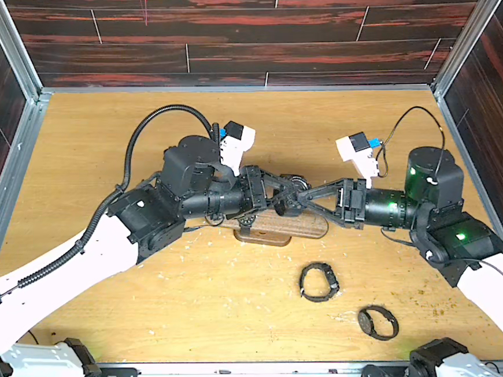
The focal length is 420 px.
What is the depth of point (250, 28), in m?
1.060
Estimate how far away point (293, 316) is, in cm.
83.9
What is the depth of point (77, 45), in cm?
112.5
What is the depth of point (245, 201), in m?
0.616
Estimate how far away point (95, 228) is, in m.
0.514
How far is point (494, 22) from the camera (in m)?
1.022
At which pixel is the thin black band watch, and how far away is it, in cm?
(363, 318), 81.5 cm
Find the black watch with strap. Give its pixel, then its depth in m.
(333, 285), 0.838 m
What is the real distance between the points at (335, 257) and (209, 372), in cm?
34.8
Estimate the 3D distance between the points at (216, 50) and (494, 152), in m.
0.731
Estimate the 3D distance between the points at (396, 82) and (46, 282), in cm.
111.7
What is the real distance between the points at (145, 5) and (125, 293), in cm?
65.6
